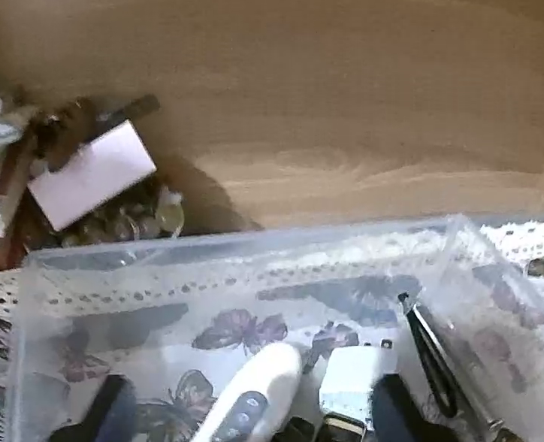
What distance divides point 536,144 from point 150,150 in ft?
1.269

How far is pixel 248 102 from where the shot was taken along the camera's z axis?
334 mm

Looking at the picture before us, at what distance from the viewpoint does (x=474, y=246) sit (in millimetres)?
263

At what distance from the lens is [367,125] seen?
37.3cm

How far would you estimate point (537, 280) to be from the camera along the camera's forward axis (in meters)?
0.354

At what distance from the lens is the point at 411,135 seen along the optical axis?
1.281 ft

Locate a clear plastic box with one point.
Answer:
[540,322]

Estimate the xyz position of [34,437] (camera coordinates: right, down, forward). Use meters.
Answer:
(-0.086, 0.077, 0.137)

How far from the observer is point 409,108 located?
37.5 centimetres

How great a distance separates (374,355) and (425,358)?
2.20 inches

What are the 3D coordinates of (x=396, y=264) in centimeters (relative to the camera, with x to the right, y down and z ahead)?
(9.2, 3.1, 33.2)

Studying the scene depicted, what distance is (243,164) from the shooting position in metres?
0.361

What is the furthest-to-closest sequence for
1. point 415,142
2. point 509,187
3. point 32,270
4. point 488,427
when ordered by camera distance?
1. point 509,187
2. point 415,142
3. point 488,427
4. point 32,270

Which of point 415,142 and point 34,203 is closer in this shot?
point 34,203

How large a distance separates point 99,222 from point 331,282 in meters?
0.161

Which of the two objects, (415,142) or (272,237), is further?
(415,142)

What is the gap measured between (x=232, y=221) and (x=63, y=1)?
0.718 feet

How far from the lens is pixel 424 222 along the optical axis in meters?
0.271
